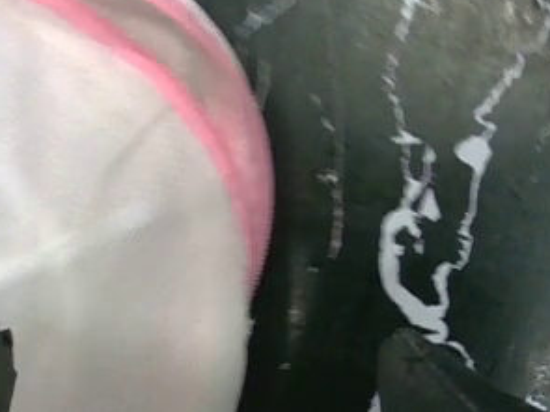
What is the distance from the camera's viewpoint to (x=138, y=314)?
0.520 feet

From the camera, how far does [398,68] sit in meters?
0.18

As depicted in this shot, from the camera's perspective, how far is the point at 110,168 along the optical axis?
6.08 inches

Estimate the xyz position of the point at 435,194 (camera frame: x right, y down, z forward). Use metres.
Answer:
(0.036, -0.002, 0.184)

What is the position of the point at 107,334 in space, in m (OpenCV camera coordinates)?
(-0.033, 0.025, 0.157)

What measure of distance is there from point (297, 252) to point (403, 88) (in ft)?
0.15

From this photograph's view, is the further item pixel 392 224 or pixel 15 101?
pixel 392 224

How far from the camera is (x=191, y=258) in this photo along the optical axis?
16.2 cm

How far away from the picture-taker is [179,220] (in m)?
0.16

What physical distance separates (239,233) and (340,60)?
4.8 centimetres

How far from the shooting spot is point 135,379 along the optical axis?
0.524 ft

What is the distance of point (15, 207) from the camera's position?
0.15 metres

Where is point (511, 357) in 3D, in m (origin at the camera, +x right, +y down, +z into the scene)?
(0.053, 0.034, 0.184)

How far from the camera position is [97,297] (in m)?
0.15

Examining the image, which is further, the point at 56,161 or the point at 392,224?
the point at 392,224

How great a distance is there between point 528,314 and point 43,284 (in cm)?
10.6

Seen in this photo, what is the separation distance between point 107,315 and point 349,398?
6.7 cm

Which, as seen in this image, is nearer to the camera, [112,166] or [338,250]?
[112,166]

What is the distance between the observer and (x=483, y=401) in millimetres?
103

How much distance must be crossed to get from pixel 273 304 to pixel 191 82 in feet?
0.20

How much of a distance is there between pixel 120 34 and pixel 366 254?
2.95 inches
